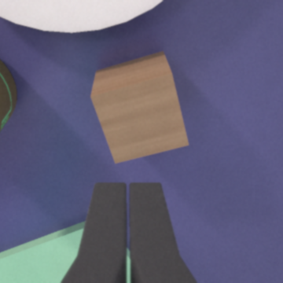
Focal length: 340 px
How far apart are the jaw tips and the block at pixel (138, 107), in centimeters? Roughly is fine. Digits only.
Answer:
7
